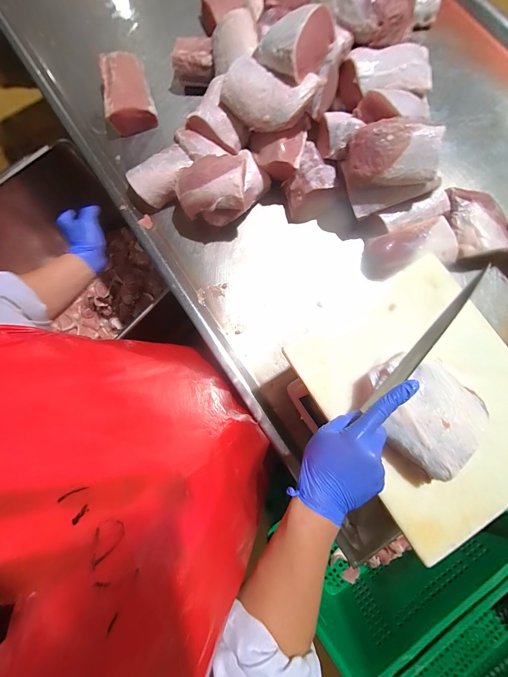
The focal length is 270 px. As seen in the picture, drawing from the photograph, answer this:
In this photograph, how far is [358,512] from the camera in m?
0.550

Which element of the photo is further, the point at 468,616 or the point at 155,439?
the point at 468,616

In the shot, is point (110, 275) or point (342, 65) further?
point (110, 275)

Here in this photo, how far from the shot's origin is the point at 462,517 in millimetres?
394

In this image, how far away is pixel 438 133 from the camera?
511 mm

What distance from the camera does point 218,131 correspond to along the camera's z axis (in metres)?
0.624

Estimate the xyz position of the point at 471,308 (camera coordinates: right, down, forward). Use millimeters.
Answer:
(337, -47, 423)

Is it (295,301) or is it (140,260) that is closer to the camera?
(295,301)

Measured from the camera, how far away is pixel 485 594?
1.966ft

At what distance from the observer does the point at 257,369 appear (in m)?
0.636

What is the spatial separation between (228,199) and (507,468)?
665mm

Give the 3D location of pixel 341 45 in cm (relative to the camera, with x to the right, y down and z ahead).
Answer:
(17.9, -60.4, 56.2)

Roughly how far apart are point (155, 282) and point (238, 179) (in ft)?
2.704

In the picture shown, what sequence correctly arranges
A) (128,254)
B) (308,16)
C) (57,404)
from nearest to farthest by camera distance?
(57,404), (308,16), (128,254)

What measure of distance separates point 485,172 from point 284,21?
59.4cm

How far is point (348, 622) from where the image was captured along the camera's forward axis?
0.724 m

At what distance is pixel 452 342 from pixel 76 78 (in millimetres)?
1294

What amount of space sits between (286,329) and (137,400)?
0.425 m

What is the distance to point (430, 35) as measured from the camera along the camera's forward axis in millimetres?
818

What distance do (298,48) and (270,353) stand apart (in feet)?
1.979

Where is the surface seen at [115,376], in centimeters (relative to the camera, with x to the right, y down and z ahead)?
(-13.2, 3.7, 26.0)

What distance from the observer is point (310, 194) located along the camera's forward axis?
61.0 cm

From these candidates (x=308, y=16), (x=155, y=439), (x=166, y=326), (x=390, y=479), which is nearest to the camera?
(x=155, y=439)
